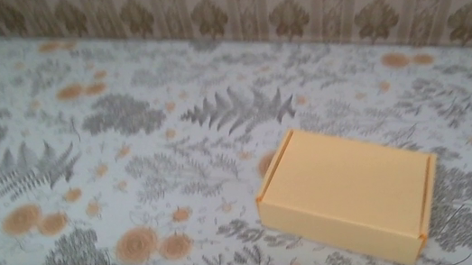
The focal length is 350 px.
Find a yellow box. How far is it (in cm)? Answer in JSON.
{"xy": [355, 196], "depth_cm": 32.1}
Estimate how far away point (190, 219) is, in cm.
37.0
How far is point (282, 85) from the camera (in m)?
0.508
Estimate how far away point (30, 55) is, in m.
0.633
